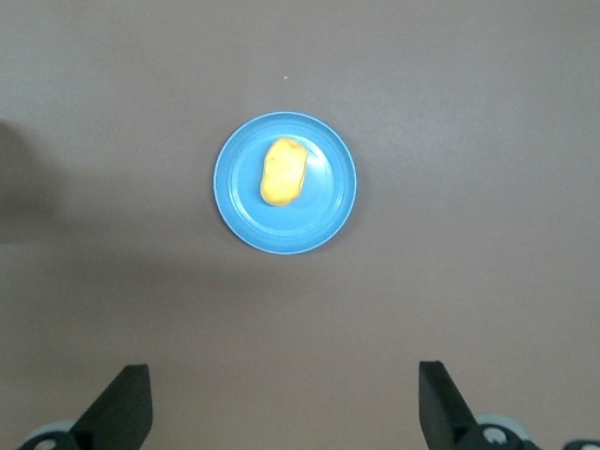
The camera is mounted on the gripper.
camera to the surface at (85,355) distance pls 691 mm
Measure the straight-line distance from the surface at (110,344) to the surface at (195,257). 183 mm
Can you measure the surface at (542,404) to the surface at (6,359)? 808 mm
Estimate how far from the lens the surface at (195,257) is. 672 mm
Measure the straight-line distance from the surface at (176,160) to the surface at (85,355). 319 mm
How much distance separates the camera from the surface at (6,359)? 693 mm
